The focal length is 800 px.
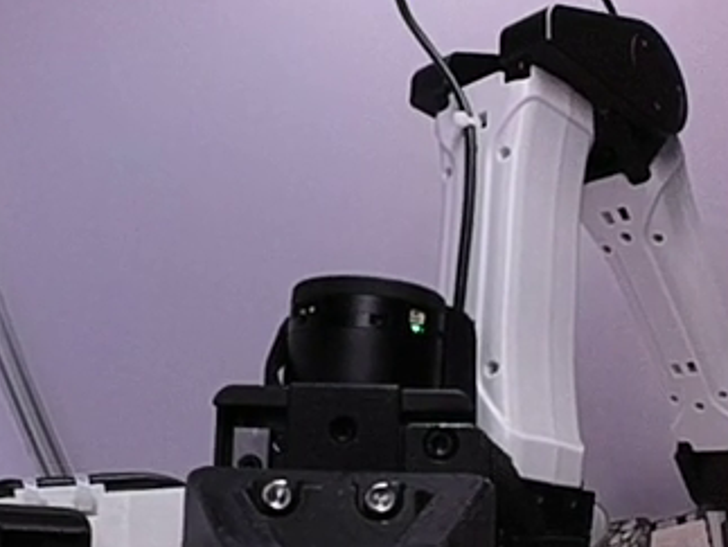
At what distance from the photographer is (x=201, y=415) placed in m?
0.877

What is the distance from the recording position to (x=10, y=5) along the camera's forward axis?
2.802 ft

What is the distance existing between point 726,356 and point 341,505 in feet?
1.142

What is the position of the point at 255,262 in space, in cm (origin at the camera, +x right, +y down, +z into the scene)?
(-11.2, -1.2, 82.1)

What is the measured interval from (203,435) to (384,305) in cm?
67.0

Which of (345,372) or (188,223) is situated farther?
(188,223)

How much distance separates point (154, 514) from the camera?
190 mm

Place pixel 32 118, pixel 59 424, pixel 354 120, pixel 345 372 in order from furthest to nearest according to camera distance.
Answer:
pixel 59 424 > pixel 32 118 > pixel 354 120 > pixel 345 372

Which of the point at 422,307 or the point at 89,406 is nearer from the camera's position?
the point at 422,307

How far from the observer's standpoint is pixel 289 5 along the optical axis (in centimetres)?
75.9

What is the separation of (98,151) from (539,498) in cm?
71.2

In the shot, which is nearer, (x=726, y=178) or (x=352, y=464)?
(x=352, y=464)

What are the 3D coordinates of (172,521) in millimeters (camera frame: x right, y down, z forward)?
(-48, 62, 190)

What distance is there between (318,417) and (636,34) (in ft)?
0.924

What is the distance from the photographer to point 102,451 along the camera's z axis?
0.931m

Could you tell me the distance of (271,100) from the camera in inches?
30.83

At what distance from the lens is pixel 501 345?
0.301 meters

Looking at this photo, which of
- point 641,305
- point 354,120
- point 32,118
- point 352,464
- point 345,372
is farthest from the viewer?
point 32,118

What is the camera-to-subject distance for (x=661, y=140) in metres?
0.385

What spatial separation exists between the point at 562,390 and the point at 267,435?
16.2 cm

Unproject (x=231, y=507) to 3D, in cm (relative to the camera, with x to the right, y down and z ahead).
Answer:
(-2.5, 4.5, 14.7)

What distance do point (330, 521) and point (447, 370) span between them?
0.446ft

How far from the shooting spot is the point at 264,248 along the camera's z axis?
81.5 cm
